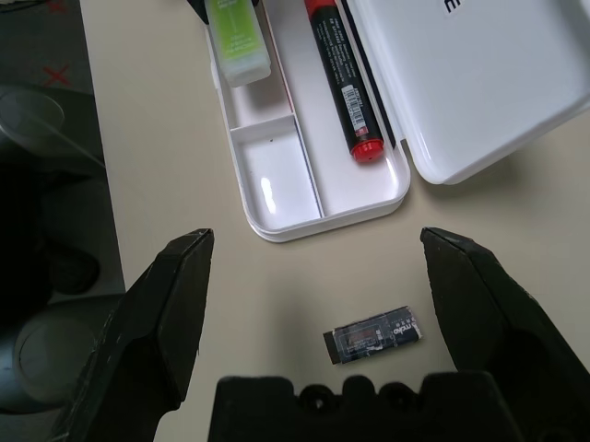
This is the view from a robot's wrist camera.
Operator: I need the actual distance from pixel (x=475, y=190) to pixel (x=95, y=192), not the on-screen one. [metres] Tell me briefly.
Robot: roughly 1.037 metres
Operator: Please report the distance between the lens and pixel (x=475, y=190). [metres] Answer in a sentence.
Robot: I'd say 0.199 metres.
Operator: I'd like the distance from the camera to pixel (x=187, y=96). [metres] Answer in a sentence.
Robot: I'd say 0.216 metres.
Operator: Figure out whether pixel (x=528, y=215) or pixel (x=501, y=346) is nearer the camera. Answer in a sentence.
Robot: That would be pixel (x=501, y=346).
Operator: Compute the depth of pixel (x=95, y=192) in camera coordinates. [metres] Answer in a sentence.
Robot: That's 1.010 metres.
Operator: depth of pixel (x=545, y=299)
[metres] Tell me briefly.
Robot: Close to 0.179 metres.
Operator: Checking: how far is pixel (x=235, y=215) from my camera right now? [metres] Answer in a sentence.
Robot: Its depth is about 0.198 metres.
